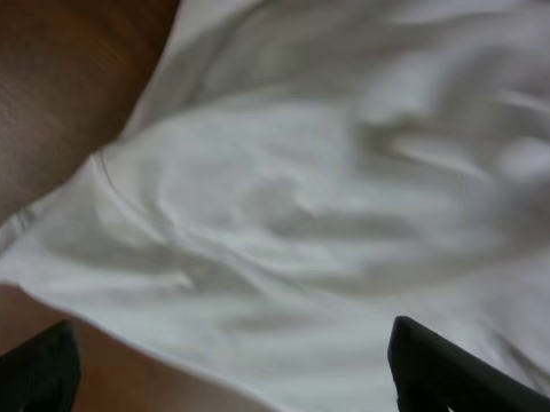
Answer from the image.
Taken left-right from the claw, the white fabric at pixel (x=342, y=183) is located 5.2cm right.
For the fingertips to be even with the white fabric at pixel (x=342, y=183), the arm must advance 10.1cm.
